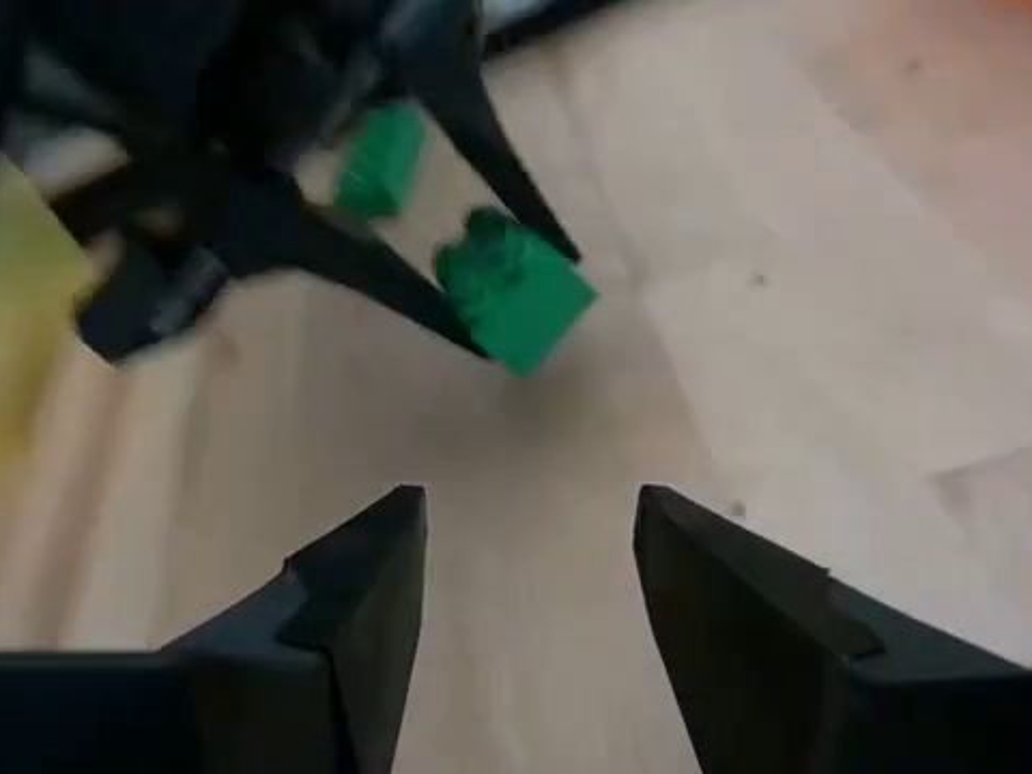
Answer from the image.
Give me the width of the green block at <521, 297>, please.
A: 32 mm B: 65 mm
A: 32 mm
